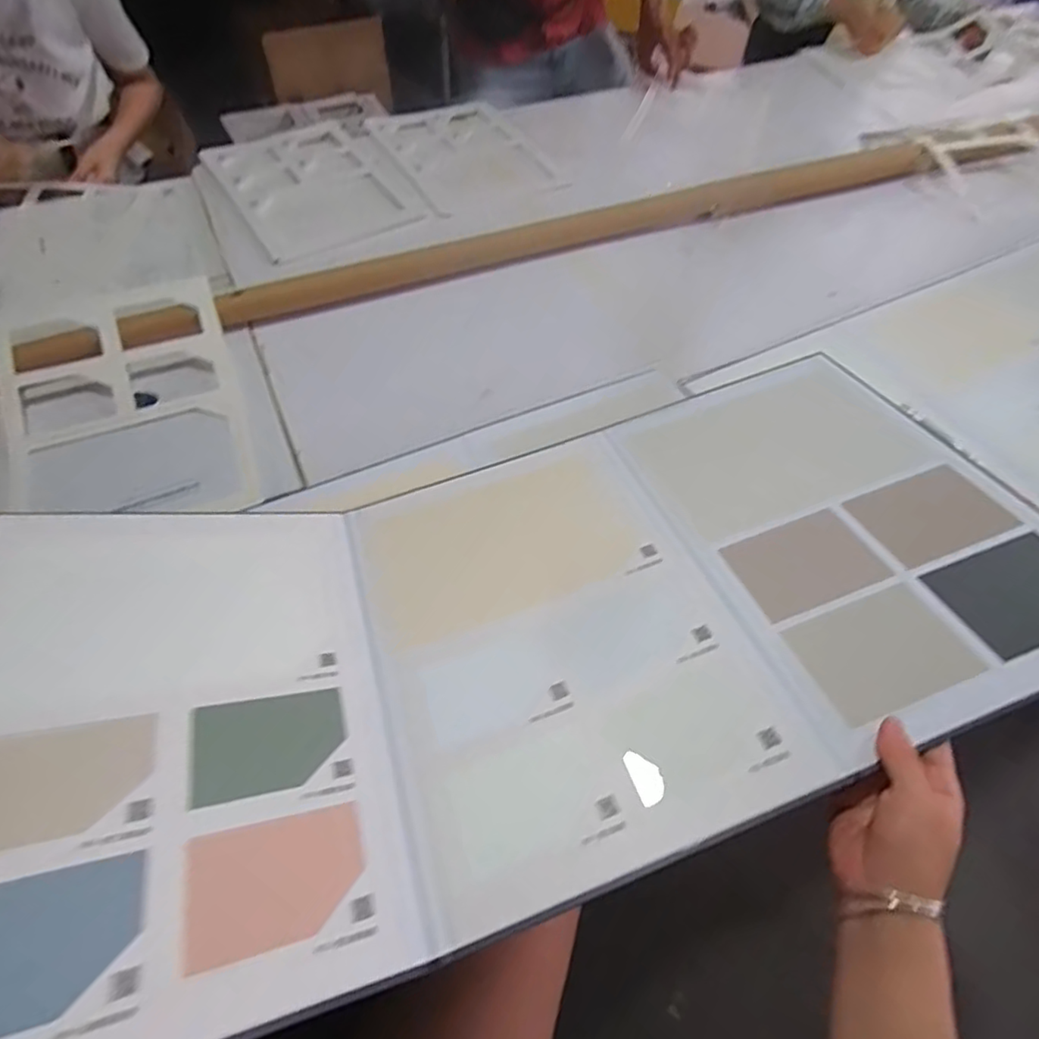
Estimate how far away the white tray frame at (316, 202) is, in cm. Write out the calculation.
Edge pixels: (202, 156), (429, 213)
Actual size ≈ 40.8 cm
Size in the image = √((429 − 202)² + (213 − 156)²) = 234 px
Focal length ≈ 580 px
Depth = focal length × actual size ÷ size in the image = 580 × 40.8 ÷ 234 = 101.1 cm
